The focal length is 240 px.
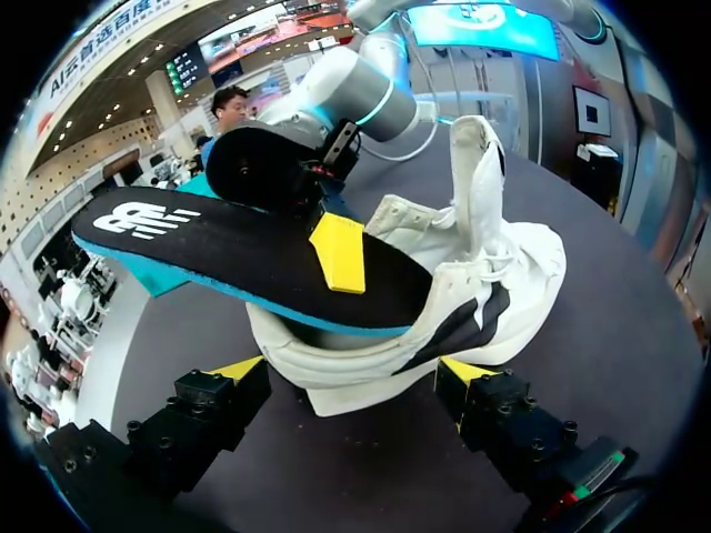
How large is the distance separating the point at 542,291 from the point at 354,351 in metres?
0.151

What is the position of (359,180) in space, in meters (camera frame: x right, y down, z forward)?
(0.013, -0.199, 0.484)

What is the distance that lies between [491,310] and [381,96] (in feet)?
0.840

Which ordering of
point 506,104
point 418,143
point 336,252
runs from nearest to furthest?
point 336,252, point 418,143, point 506,104

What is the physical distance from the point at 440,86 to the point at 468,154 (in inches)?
194.41

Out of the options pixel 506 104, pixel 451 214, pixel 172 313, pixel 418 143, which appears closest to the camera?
pixel 451 214

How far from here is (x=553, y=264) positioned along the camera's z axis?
13.9 centimetres

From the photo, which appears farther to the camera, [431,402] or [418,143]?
[418,143]

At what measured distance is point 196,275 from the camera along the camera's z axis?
7.4 centimetres

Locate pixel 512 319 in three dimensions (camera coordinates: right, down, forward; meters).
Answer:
(0.118, 0.035, 0.142)

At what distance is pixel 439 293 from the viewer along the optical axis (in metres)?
0.113

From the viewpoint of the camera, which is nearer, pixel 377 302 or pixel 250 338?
pixel 377 302

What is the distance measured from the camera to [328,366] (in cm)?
12.0

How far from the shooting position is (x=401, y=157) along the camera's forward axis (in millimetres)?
533

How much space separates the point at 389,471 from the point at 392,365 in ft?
0.309

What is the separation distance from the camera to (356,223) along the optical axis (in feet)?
0.409

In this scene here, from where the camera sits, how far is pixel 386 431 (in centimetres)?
15.0

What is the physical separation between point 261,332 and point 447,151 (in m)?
0.589

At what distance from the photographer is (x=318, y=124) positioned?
0.733 ft

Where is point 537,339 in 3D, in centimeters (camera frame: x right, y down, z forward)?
(16.8, 6.1, 16.0)

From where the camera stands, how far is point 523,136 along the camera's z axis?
124.4 centimetres

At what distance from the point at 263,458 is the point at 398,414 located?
126 mm

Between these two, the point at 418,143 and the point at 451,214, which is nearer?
the point at 451,214
